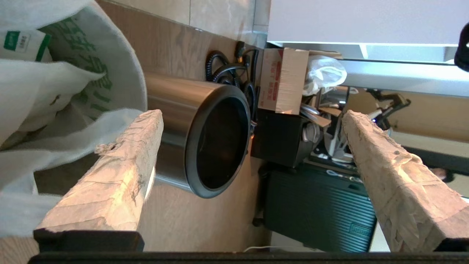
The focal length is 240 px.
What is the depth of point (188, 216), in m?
0.927
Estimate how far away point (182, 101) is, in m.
0.382
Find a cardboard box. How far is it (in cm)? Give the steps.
Location: (285, 61)
Endpoints: (277, 112), (287, 48)
Span in pixels = sqrt((287 - 277)^2 + (112 - 48)^2) = 65 px
Physical span ≈ 30.2 cm
Depth = focal length * physical span / span in pixels = 240 * 30.2 / 65 = 111.5 cm
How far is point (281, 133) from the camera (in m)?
1.231
